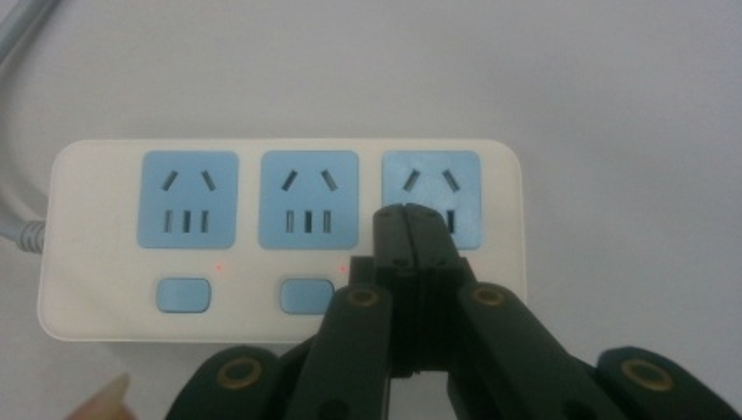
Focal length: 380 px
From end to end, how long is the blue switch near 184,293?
about 18 mm
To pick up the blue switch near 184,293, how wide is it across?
about 11 mm
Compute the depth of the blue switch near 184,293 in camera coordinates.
about 127 mm
